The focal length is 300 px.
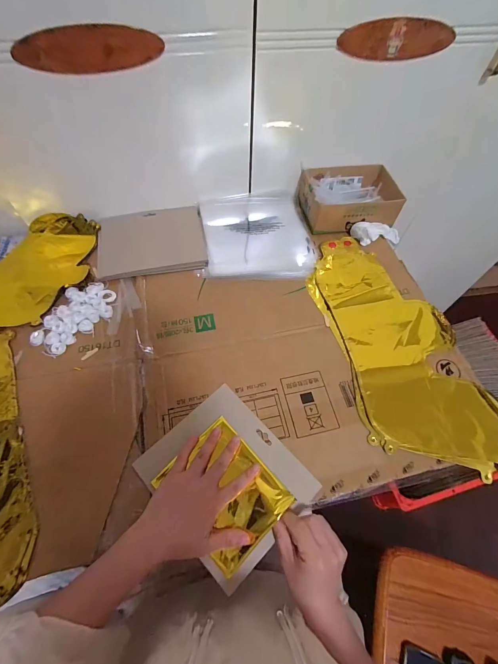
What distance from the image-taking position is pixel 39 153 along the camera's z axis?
0.520 meters

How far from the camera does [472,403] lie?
0.444 meters

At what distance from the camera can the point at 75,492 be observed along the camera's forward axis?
1.235 ft

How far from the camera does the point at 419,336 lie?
500mm

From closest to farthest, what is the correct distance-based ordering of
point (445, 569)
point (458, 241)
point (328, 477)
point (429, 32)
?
point (328, 477)
point (429, 32)
point (445, 569)
point (458, 241)

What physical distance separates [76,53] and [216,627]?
73.6 cm

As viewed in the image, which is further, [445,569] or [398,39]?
[445,569]

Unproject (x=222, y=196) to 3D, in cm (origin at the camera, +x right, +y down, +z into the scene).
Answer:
(-5.9, -30.1, 66.2)

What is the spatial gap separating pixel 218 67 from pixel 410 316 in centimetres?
54.7

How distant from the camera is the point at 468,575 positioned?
63.8cm

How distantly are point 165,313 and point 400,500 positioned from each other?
23.67 inches

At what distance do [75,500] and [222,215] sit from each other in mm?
590

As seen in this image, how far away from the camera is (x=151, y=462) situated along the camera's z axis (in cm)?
40.2

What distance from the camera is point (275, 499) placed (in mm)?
368

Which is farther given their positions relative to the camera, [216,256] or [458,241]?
[458,241]

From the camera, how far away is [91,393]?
1.448ft

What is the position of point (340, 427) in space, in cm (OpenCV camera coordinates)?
(13.0, 13.7, 42.9)

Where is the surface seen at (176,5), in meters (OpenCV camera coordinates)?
(-0.132, -0.591, 0.539)

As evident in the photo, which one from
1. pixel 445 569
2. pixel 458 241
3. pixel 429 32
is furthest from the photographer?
pixel 458 241

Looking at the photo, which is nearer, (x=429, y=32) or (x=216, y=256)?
(x=429, y=32)

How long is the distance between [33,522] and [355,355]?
1.586 ft

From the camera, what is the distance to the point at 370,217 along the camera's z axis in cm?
61.3

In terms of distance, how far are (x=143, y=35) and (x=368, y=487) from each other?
0.685m
